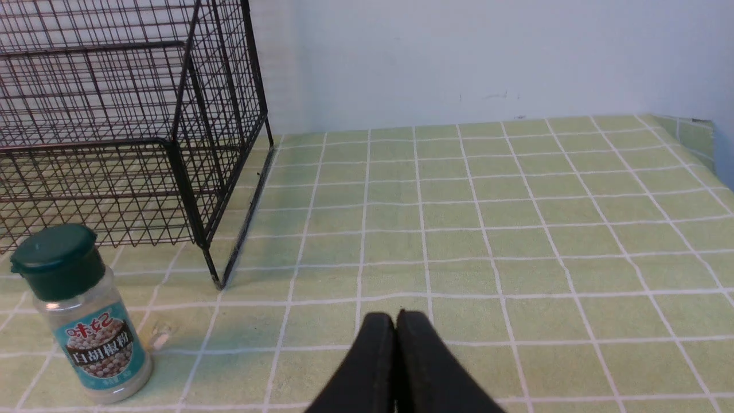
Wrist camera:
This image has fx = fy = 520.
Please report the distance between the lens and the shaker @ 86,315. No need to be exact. 11 inches
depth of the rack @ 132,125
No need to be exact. 22 inches
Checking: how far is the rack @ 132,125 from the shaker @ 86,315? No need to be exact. 14 inches
